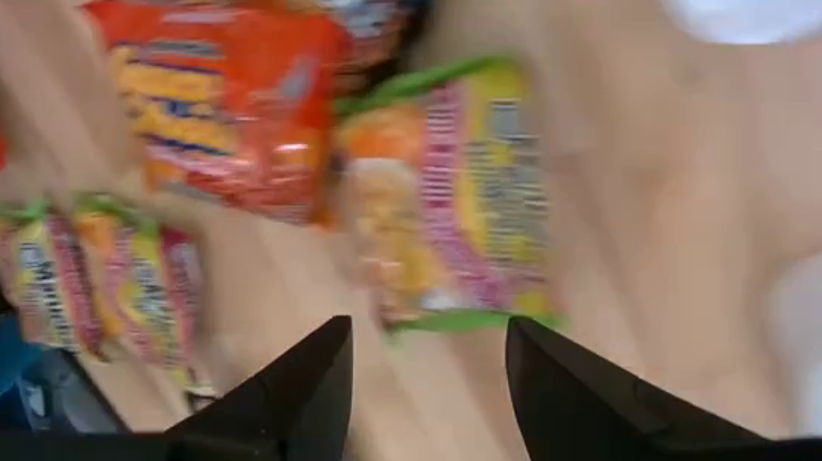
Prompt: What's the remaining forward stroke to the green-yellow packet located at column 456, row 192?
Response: 14.6 cm

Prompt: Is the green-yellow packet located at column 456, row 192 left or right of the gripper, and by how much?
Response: right: 2.5 cm

